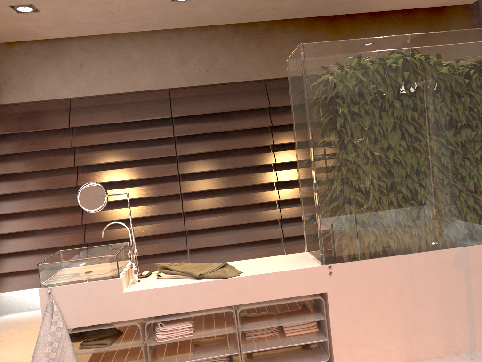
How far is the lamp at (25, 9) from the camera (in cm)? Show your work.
Edges: (10, 6), (40, 12)
True size: about 22.5 cm
Size in the image = sqrt((40 - 10)^2 + (12 - 6)^2) = 31 px
Focal length: about 420 px
Depth = focal length * true size / size in the image = 420 * 22.5 / 31 = 304.8 cm
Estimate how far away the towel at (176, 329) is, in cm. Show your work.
Edges: (153, 332), (193, 326)
True size: about 22.6 cm
Size in the image = sqrt((193 - 153)^2 + (332 - 326)^2) = 40 px
Depth = focal length * true size / size in the image = 420 * 22.6 / 40 = 237.3 cm
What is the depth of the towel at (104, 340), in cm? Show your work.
Edges: (79, 346), (122, 334)
True size: about 25.1 cm
Size in the image = sqrt((122 - 79)^2 + (346 - 334)^2) = 45 px
Depth = focal length * true size / size in the image = 420 * 25.1 / 45 = 234.3 cm
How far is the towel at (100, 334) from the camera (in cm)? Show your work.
Edges: (83, 337), (117, 331)
True size: about 19.7 cm
Size in the image = sqrt((117 - 83)^2 + (337 - 331)^2) = 35 px
Depth = focal length * true size / size in the image = 420 * 19.7 / 35 = 236.4 cm
